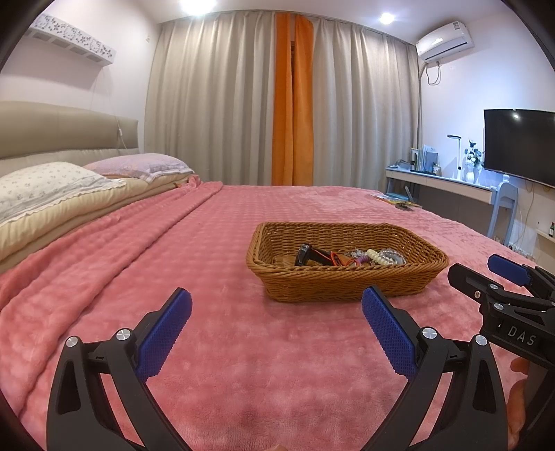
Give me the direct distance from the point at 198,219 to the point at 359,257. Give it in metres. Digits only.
0.489
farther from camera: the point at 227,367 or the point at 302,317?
point at 302,317
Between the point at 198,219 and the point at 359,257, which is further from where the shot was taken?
point at 198,219
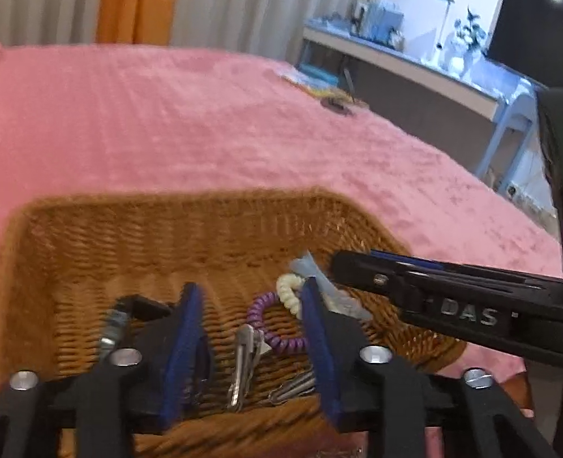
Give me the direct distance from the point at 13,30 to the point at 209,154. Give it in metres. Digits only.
1.668
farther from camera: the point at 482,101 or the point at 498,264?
point at 482,101
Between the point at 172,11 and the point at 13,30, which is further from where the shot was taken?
point at 172,11
